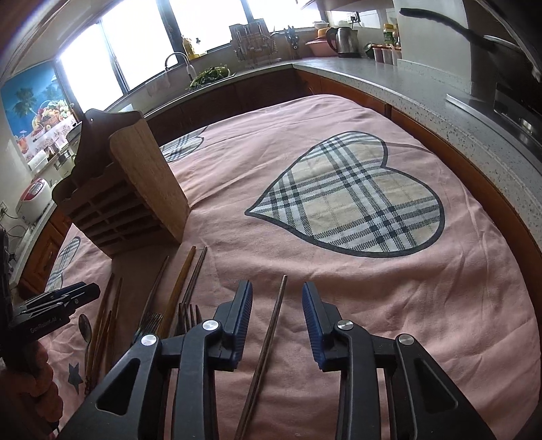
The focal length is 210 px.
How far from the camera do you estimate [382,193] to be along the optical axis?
0.179m

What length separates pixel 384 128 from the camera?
25.8cm

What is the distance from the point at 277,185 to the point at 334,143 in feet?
0.347

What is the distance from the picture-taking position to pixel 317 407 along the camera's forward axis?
0.087 metres

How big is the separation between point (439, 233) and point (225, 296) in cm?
18.7

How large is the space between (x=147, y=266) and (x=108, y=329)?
88 millimetres

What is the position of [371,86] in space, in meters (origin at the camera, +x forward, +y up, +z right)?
(0.320, 0.303, 0.198)

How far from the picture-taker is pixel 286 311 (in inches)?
5.49

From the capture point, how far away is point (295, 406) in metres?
0.091

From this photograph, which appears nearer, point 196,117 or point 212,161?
point 212,161

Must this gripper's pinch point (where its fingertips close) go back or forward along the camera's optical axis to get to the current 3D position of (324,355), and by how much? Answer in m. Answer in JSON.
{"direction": "back", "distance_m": 0.062}

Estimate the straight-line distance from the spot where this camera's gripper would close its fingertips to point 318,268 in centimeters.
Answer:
4.0

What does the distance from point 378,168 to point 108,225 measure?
1.025ft

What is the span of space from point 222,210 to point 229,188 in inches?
1.49

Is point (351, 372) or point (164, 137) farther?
point (164, 137)

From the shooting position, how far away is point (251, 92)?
1.008 meters

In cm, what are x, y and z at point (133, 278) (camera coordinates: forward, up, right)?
(19.4, -5.3, -16.1)

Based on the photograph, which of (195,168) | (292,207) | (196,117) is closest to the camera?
(292,207)

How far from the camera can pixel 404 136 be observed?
0.237 metres

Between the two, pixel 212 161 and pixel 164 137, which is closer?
pixel 212 161

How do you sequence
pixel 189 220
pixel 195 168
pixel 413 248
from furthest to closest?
pixel 195 168 > pixel 189 220 > pixel 413 248

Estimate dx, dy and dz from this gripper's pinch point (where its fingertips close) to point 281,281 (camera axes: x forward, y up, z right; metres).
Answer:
(0.025, 0.000, 0.004)

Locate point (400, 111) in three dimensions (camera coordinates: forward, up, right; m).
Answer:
(0.270, 0.211, 0.219)

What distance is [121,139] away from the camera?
131 millimetres

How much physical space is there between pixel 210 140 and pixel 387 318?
16.51 inches

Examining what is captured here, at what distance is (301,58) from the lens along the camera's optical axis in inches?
44.01

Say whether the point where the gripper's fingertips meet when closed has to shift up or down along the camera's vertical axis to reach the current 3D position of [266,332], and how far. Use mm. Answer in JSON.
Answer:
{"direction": "down", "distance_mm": 32}
